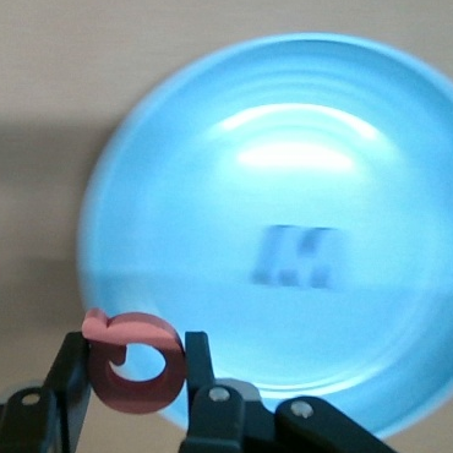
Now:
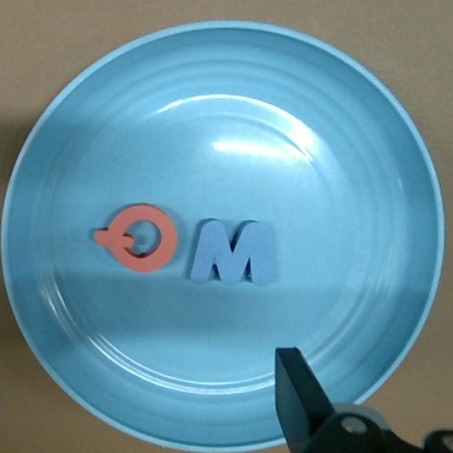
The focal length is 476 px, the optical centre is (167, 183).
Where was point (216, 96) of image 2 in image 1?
[294, 105]
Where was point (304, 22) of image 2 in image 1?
[380, 35]
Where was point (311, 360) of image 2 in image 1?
[379, 366]
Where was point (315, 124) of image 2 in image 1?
[389, 134]
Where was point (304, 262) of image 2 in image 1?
[374, 269]
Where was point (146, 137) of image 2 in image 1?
[224, 144]
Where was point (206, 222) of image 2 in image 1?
[281, 228]
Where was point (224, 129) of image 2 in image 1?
[299, 138]
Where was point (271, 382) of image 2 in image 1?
[338, 387]
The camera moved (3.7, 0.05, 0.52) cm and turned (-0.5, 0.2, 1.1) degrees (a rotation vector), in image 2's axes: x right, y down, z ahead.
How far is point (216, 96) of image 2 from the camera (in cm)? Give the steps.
In image 1: (294, 105)
Lens distortion: small
Without the rotation = (294, 105) rotated by (0.5, -0.2, -1.1) degrees = (291, 98)
Disparity in x = 291 - 216 = 75 px
Pixels from centre = 291 - 167 = 124 px
Depth = (focal length * move right - pixels from centre * move ahead) / disparity = (476 * 3.7 - 124 * 0.52) / 75 = (1761.2 - 64.48) / 75 = 1696.72 / 75 = 22.6 cm
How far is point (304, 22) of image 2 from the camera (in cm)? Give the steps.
In image 1: (380, 35)
Lens distortion: small
Without the rotation = (380, 35) rotated by (0.5, -0.2, -1.1) degrees = (376, 27)
Disparity in x = 376 - 304 = 72 px
Pixels from centre = 376 - 167 = 209 px
Depth = (focal length * move right - pixels from centre * move ahead) / disparity = (476 * 3.7 - 209 * 0.52) / 72 = (1761.2 - 108.68) / 72 = 1652.52 / 72 = 23.0 cm
